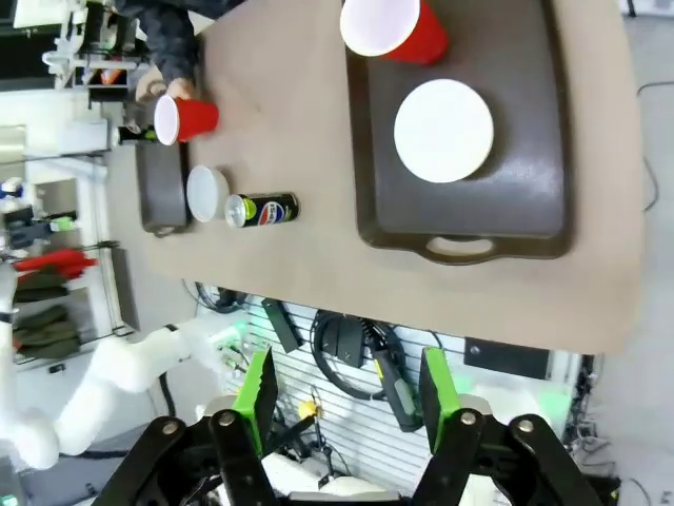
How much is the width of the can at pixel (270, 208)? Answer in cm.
approx. 4.7 cm
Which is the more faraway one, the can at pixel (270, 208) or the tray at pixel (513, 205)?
the can
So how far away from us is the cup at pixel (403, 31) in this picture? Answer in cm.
approx. 33.1 cm
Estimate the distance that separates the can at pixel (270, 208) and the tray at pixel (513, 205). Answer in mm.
approx. 348 mm
